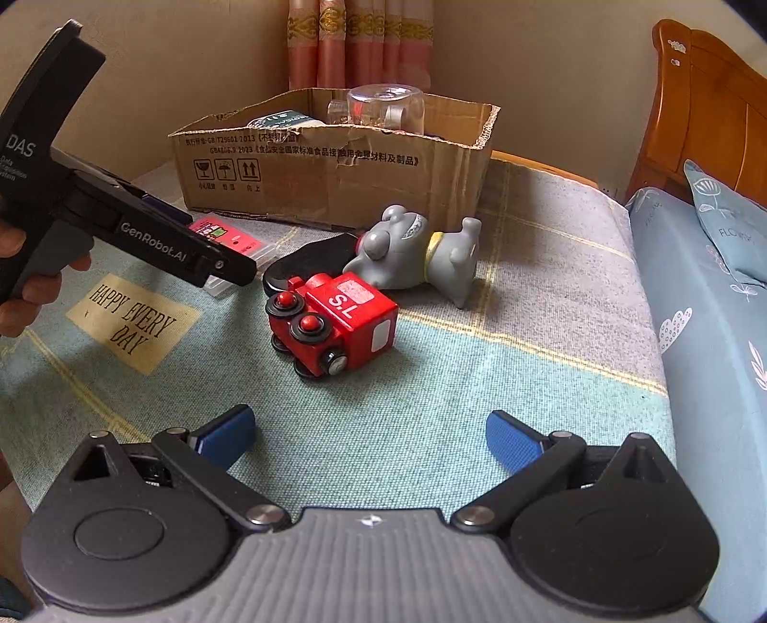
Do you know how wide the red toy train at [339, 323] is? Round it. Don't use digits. six centimetres
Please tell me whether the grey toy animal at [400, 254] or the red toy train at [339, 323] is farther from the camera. the grey toy animal
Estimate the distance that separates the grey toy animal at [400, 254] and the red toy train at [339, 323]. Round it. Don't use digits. six centimetres
